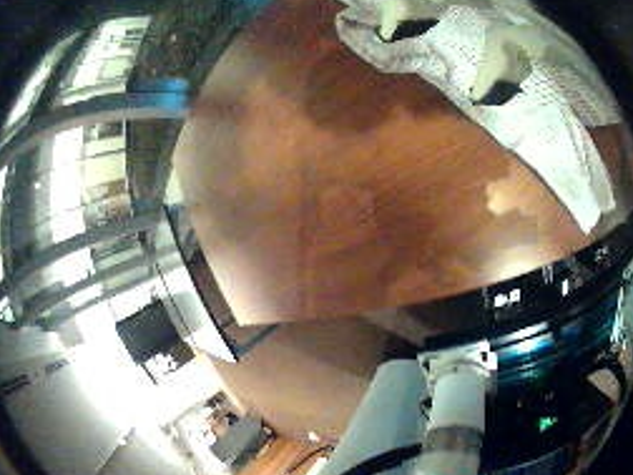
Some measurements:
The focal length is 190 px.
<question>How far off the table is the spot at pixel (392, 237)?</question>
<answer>0.0 cm.</answer>
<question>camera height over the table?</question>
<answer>22.5 cm.</answer>
